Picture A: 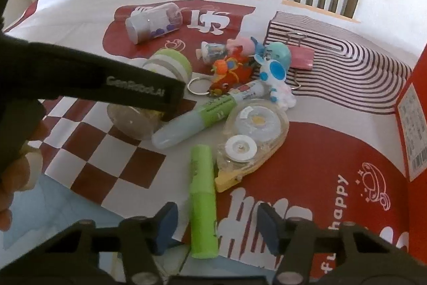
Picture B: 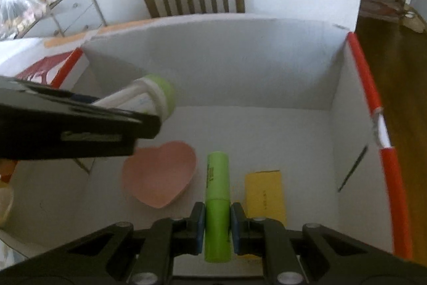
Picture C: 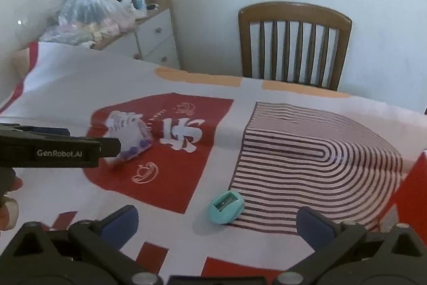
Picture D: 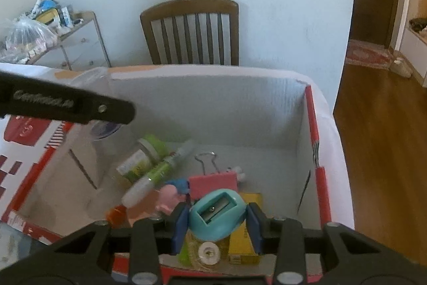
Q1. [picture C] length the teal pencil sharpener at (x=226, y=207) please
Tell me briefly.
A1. I make the teal pencil sharpener at (x=226, y=207) about 0.039 m.

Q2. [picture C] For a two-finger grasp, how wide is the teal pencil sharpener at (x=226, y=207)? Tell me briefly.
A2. 0.028 m or so.

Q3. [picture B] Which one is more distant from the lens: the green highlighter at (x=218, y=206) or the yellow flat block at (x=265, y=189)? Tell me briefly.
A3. The farther one is the yellow flat block.

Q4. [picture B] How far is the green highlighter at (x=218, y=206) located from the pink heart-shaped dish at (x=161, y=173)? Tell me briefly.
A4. They're about 0.102 m apart.

